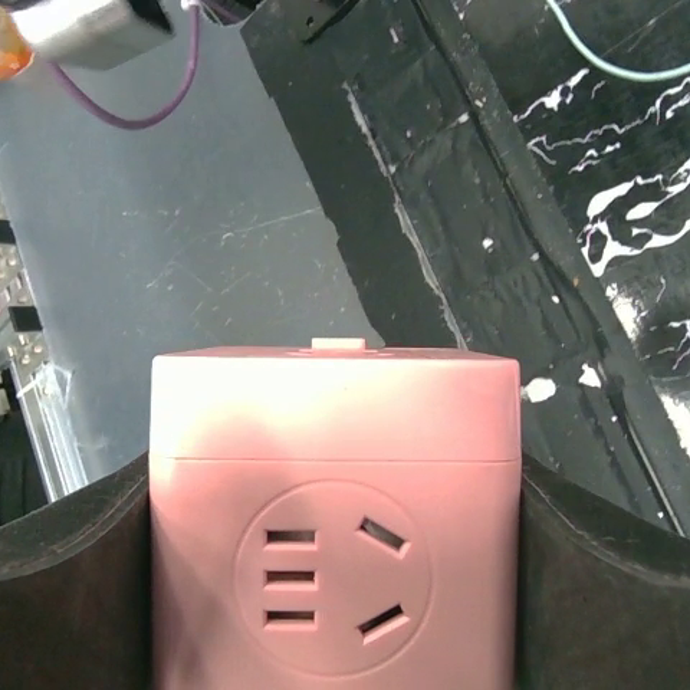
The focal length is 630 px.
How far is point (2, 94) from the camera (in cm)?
68.2
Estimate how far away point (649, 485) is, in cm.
32.6
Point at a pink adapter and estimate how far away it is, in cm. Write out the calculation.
Location: (338, 459)
Endpoints: (153, 514), (516, 514)
Size in pixels = 516 - 153 = 363 px
Real size ~ 5.5 cm
Distance from the camera = focal length * real size / size in pixels = 630 * 5.5 / 363 = 9.5 cm
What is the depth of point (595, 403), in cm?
33.9
